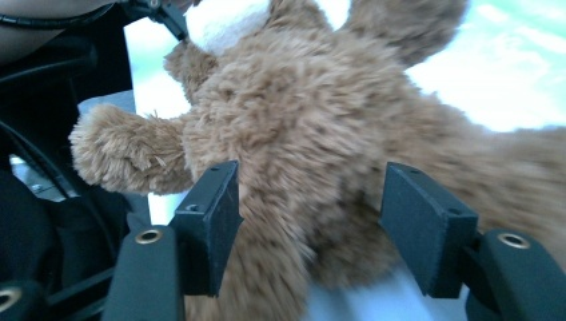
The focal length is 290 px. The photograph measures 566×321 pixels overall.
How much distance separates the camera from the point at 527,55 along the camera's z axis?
27.3cm

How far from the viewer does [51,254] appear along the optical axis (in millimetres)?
254

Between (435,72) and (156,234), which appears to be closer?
(156,234)

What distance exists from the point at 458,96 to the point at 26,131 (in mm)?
546

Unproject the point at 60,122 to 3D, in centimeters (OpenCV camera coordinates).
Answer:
(-32.8, -5.6, 42.6)

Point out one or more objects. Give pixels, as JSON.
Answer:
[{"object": "fur", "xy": [321, 121]}]

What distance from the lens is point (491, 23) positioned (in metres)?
0.314

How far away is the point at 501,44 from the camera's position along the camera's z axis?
0.951 feet

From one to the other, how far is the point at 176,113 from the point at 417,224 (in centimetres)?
28.6

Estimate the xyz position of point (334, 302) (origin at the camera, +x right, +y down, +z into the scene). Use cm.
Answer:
(3.1, 8.5, 17.4)

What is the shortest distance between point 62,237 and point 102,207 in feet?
0.274

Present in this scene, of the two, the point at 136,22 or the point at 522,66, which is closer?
the point at 522,66

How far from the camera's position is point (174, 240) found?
63 mm

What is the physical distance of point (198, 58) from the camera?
22.0cm

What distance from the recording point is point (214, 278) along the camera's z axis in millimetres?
72

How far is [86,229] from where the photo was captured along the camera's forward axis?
29.9 centimetres

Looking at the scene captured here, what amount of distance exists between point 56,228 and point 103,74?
3.585 feet

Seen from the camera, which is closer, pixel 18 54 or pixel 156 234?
pixel 156 234
